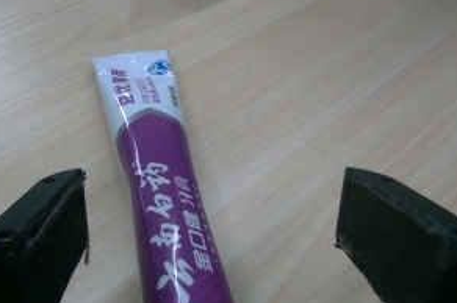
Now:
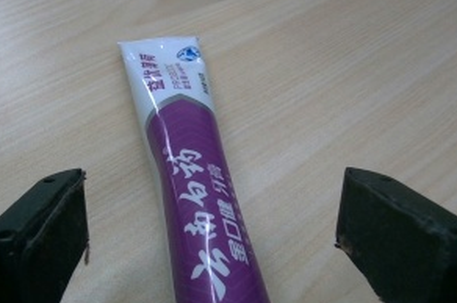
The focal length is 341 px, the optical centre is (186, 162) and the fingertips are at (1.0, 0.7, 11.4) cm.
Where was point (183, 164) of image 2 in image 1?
[150, 177]
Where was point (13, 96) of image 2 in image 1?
out of view
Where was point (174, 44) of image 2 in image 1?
[145, 58]
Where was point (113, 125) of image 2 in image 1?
[86, 140]
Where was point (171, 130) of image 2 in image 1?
[140, 144]
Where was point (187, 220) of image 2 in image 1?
[153, 232]
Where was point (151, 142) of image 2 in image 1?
[121, 157]
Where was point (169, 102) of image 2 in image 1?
[139, 116]
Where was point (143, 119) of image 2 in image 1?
[113, 134]
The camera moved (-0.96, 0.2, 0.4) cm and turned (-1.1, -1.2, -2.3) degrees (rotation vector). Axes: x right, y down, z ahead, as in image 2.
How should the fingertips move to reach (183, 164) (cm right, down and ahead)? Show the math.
In image 1: (150, 177)
Lens distortion: small
Corrected for the turn = (150, 177) rotated by (1.1, 1.2, 2.3) degrees = (157, 169)
Parallax in x = 157 - 183 = -26 px
Pixels from centre = 157 - 186 = -29 px
Depth = (focal length * move right - pixels from centre * move ahead) / parallax = (341 * (-0.96) - (-29) * 0.4) / (-26) = (-327.36 - (-11.6)) / (-26) = -315.76 / (-26) = 12.1 cm
Right of the camera = (x - centre x) * depth / focal length = (183 - 186) * 12.1 / 341 = -0.1 cm
Down from the camera = (y - centre y) * depth / focal length = (164 - 162) * 12.1 / 341 = 0.1 cm
Offset = (right, down, depth) - fingertips = (-0.1, 0.1, 12.1) - (1.0, 0.7, 11.4) = (-1.1, -0.6, 0.7) cm
Is that point where the fingertips would close? maybe
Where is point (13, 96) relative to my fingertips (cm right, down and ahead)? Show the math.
In image 1: out of view, so can't triangulate
Estimated depth ~ 17.6 cm
Right of the camera = (x - centre x) * depth / focal length = (13 - 186) * 17.6 / 341 = -8.9 cm
Down from the camera = (y - centre y) * depth / focal length = (96 - 162) * 17.6 / 341 = -3.4 cm
Offset = (right, down, depth) - fingertips = (-8.9, -3.4, 17.6) - (1.0, 0.7, 11.4) = (-9.9, -4.1, 6.2) cm
Is that point where the fingertips would close? no
